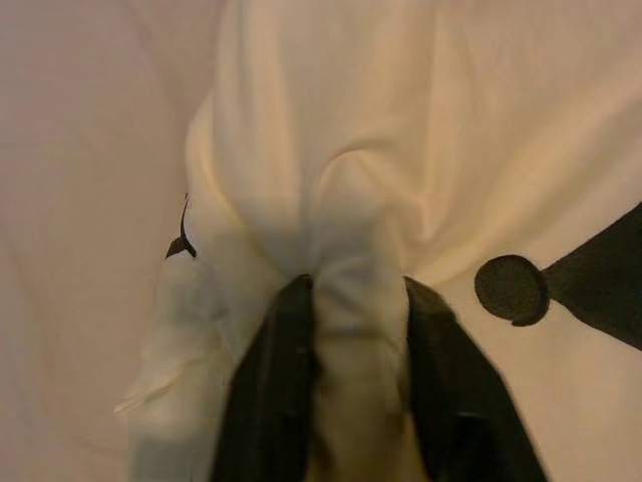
Tell me the depth offset from pixel [363, 163] to pixel [544, 152]. (Unit: m) Number only.
=> 0.027
Tell me the depth offset from pixel [376, 66] to pixel [502, 255]. (Unit: m) Number only.
=> 0.022
Is the quilt at [401, 150] less than 0.05 meters out from the lens? (yes/no)
=> no
Depth reading at pixel [442, 142]? (Unit: m) Number only.
=> 0.110
Farther one, pixel [487, 169] or pixel [353, 183]?
=> pixel [487, 169]
what is distance between pixel [502, 255] and the quilt at [401, 150]
(Unit: m) Number only.
=> 0.048
